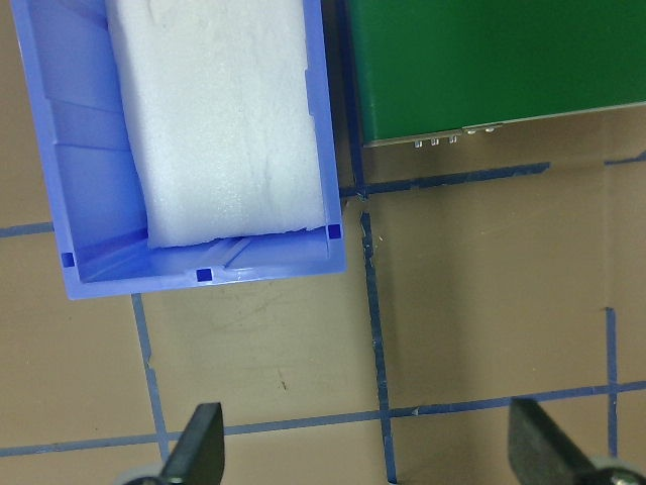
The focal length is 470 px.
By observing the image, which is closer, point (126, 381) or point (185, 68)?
point (185, 68)

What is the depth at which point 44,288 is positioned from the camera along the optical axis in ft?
1.568

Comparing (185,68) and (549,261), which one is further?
(549,261)

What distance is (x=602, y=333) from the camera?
0.483m

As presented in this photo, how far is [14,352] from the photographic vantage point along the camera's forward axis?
0.490m

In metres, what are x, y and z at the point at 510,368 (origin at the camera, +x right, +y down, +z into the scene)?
(0.193, 0.129, 0.489)

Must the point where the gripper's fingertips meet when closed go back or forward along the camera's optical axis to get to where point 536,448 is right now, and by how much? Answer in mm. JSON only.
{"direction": "back", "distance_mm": 35}

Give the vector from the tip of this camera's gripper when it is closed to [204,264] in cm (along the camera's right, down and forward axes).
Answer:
(-9.8, -4.3, 17.2)

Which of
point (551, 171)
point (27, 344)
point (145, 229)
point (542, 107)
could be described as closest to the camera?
point (542, 107)

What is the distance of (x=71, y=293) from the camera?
32.2 cm

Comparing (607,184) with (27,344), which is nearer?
(607,184)

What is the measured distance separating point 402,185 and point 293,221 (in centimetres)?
12.0

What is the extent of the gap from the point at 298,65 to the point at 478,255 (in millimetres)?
251

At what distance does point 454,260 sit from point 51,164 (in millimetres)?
358

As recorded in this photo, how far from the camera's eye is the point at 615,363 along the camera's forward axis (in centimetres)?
48.8

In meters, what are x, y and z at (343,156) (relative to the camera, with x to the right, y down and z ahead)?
(0.017, -0.086, 0.454)

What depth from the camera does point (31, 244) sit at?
1.542 feet

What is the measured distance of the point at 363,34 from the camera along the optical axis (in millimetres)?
363

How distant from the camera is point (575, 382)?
1.612 feet

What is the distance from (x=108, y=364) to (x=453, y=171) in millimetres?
405

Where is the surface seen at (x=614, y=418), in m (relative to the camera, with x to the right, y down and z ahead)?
(0.308, 0.186, 0.498)

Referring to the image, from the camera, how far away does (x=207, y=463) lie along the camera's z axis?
0.418ft

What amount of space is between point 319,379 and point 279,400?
49 mm

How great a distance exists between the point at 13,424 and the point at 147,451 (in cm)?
14.8

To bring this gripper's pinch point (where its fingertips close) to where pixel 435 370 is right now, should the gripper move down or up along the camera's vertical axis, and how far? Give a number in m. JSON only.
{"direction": "down", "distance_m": 0.074}

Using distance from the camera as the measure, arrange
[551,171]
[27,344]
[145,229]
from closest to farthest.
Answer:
1. [145,229]
2. [551,171]
3. [27,344]

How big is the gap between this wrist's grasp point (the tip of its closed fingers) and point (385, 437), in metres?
0.377
